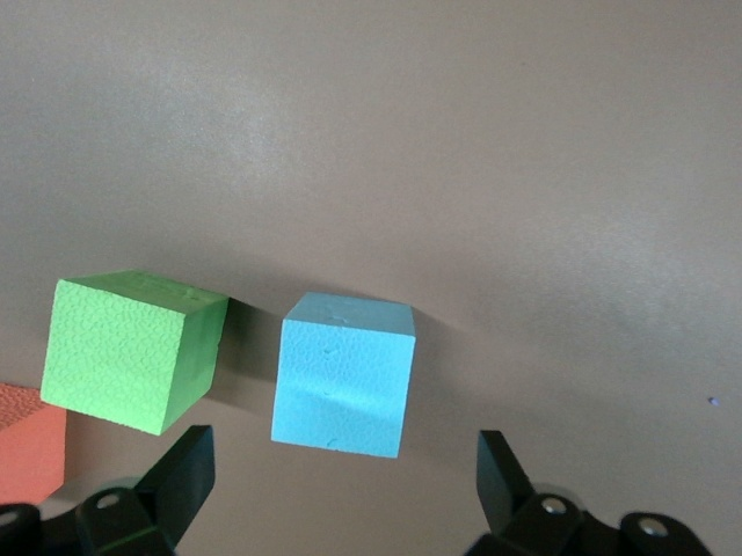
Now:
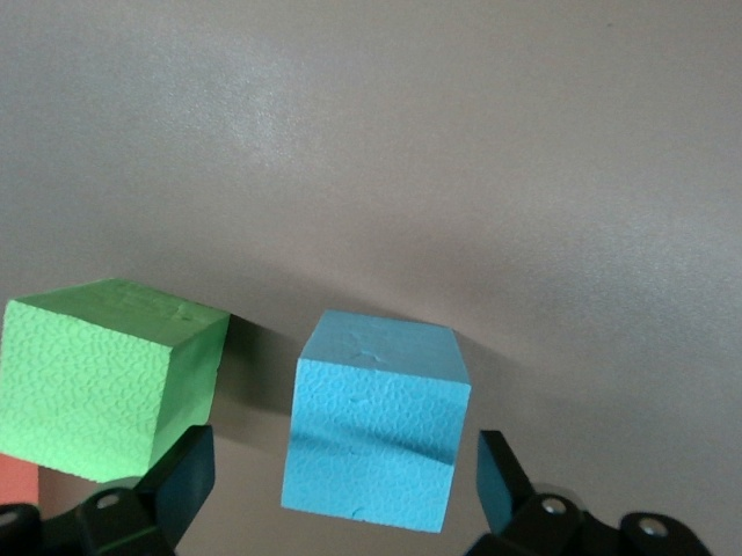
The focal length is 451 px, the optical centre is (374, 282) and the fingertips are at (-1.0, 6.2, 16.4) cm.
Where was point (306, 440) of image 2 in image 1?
[289, 384]
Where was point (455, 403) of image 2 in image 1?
[404, 351]
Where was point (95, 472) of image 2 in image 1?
[123, 416]
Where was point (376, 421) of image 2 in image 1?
[344, 367]
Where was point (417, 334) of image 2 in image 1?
[380, 307]
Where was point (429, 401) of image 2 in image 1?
[384, 350]
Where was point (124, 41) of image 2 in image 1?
[144, 79]
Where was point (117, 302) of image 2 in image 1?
[139, 285]
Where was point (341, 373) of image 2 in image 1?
[316, 330]
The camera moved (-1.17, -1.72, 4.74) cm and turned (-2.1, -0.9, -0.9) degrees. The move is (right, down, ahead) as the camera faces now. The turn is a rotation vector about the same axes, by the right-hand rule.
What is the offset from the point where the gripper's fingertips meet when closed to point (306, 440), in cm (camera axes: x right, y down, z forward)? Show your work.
Same point in image 1: (289, 384)
Lens distortion: small
Corrected for the turn = (289, 384) rotated by (2.1, 0.9, 0.9) degrees = (295, 365)
Disparity in y = 365 − 440 = -75 px
Pixels from centre = 365 − 282 = 83 px
Depth = (focal length × move down − pixels from centre × move ahead) ÷ disparity = (451 × (-1.72) − 83 × 4.74) ÷ (-75) = (-775.72 − 393.42) ÷ (-75) = -1169.14 ÷ (-75) = 15.6 cm
Right of the camera = (x − centre x) × depth ÷ focal length = (306 − 374) × 15.6 ÷ 451 = -2.4 cm
Down from the camera = (y − centre y) × depth ÷ focal length = (440 − 282) × 15.6 ÷ 451 = 5.5 cm
Offset = (right, down, depth) − fingertips = (-2.4, 5.5, 15.6) − (-1.0, 6.2, 16.4) = (-1.4, -0.7, -0.8) cm
Would closing now pinch that exact spot? yes
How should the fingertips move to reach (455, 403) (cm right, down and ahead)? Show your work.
Same point in image 1: (404, 351)
Lens distortion: small
Corrected for the turn = (404, 351) rotated by (2.1, 0.9, 0.9) degrees = (410, 335)
Disparity in y = 335 − 403 = -68 px
Pixels from centre = 335 − 282 = 53 px
Depth = (focal length × move down − pixels from centre × move ahead) ÷ disparity = (451 × (-1.72) − 53 × 4.74) ÷ (-68) = (-775.72 − 251.22) ÷ (-68) = -1026.94 ÷ (-68) = 15.1 cm
Right of the camera = (x − centre x) × depth ÷ focal length = (455 − 374) × 15.1 ÷ 451 = 2.7 cm
Down from the camera = (y − centre y) × depth ÷ focal length = (403 − 282) × 15.1 ÷ 451 = 4.1 cm
Offset = (right, down, depth) − fingertips = (2.7, 4.1, 15.1) − (-1.0, 6.2, 16.4) = (3.7, -2.1, -1.3) cm
Would closing now pinch that exact spot? no
